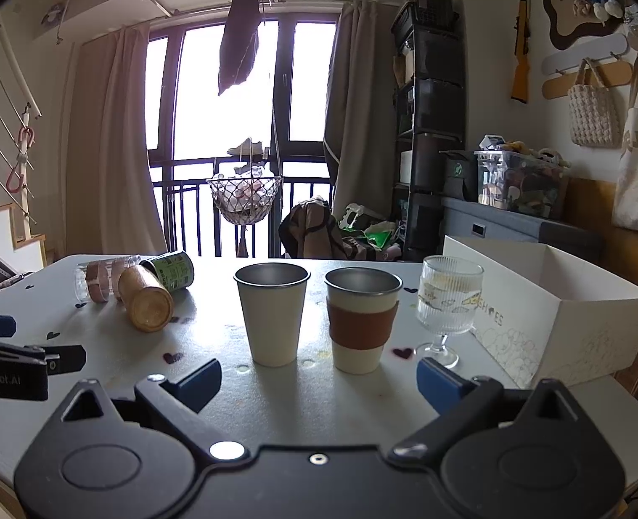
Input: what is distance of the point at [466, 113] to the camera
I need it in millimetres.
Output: Roughly 1314 millimetres
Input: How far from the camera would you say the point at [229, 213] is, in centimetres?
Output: Roughly 144.9 centimetres
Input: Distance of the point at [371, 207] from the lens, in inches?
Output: Roughly 76.7 inches
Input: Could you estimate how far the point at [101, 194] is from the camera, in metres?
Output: Roughly 1.827 metres
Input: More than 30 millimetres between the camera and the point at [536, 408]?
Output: Yes
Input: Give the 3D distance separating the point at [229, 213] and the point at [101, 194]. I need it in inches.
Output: Roughly 48.2 inches
